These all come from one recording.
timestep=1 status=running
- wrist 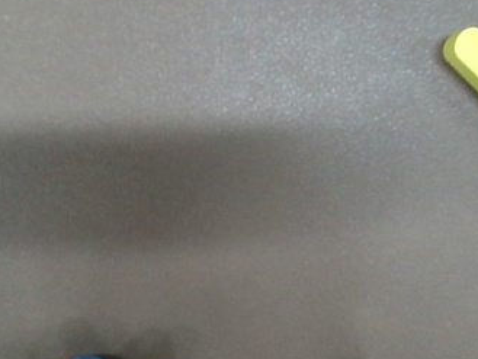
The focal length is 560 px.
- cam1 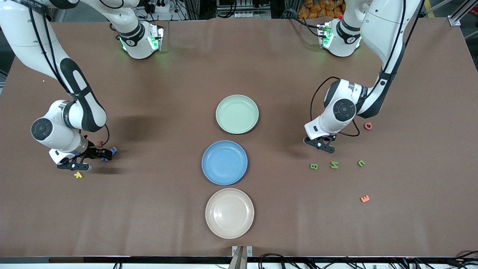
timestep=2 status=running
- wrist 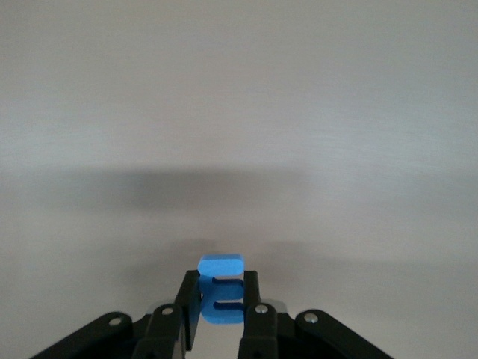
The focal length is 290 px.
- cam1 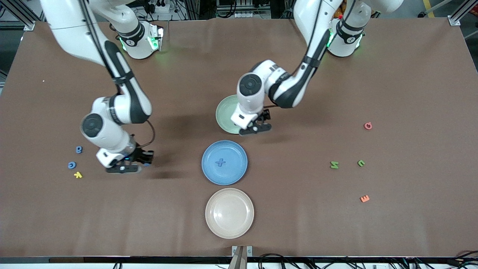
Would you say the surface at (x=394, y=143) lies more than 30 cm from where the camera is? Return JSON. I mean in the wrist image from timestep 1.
{"value": false}
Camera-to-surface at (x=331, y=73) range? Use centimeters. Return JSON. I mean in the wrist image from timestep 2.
{"value_cm": 19.5}
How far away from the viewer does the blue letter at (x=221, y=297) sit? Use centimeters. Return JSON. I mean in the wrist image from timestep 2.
{"value_cm": 14.7}
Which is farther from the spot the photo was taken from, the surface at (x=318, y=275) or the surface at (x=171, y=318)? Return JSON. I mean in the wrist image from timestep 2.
{"value": "surface at (x=318, y=275)"}
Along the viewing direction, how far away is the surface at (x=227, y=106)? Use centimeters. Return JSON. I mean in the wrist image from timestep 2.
{"value_cm": 20.0}
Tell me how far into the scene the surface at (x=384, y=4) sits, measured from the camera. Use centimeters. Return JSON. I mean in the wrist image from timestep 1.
{"value_cm": 13.6}
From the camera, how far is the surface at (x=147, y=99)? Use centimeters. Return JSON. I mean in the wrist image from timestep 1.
{"value_cm": 13.6}
